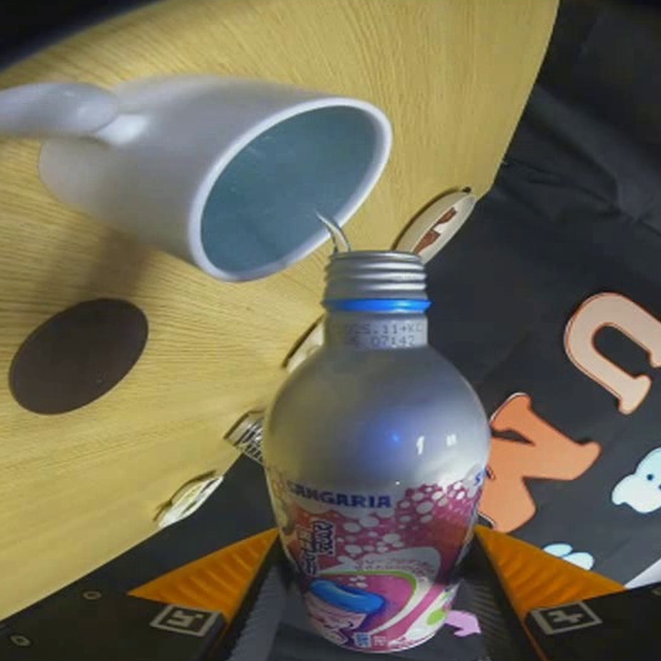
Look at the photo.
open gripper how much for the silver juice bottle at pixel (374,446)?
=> Around 5.9 centimetres.
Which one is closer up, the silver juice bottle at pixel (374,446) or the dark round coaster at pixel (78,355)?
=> The silver juice bottle.
